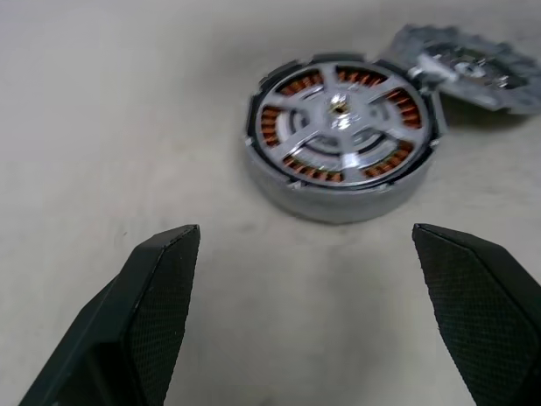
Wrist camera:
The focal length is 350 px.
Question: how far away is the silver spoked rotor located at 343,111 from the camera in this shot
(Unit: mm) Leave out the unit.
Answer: 159

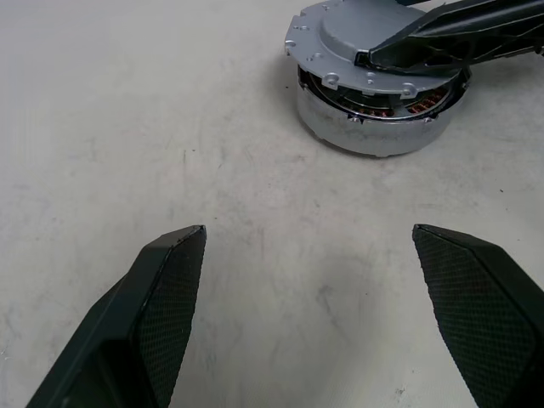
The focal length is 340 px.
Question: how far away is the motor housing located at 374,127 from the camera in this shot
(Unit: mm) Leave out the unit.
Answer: 150

